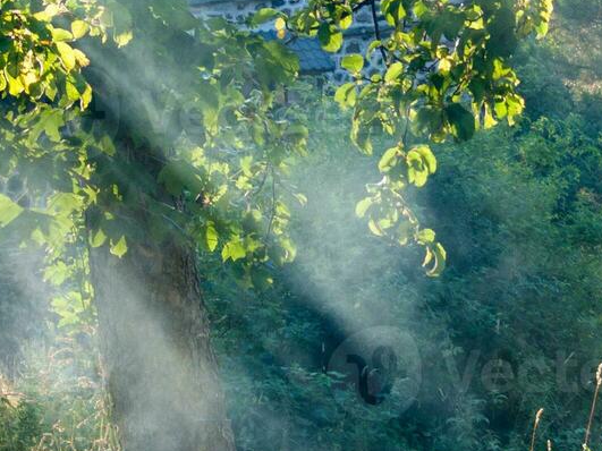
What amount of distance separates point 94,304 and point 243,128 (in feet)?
4.44

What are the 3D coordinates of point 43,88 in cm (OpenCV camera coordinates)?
(-84, -45, 448)

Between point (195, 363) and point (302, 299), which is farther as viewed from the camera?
point (302, 299)

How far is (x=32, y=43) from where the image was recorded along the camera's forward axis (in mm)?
4261

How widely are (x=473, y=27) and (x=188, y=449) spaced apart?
242 centimetres

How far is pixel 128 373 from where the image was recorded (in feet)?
20.9

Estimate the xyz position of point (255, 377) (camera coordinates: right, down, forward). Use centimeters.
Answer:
(-42, 144, 1300)

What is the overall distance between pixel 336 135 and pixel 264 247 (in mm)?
7482

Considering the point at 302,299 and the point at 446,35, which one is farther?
the point at 302,299

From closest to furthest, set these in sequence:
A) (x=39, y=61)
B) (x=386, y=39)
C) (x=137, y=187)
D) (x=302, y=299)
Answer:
(x=39, y=61)
(x=137, y=187)
(x=386, y=39)
(x=302, y=299)

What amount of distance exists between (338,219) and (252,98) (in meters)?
6.80

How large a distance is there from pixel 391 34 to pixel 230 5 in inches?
489

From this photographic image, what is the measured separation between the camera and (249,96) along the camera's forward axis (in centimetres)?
699

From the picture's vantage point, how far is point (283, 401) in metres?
13.0

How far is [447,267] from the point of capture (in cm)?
1435

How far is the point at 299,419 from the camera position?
13050 millimetres

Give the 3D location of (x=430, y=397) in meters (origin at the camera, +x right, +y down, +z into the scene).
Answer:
(1.32, 1.75, 13.97)

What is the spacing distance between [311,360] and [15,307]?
5927 mm

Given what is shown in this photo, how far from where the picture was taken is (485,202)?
583 inches

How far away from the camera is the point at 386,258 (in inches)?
537

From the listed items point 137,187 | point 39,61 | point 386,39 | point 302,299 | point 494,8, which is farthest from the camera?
point 302,299

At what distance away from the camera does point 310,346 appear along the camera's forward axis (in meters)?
13.6
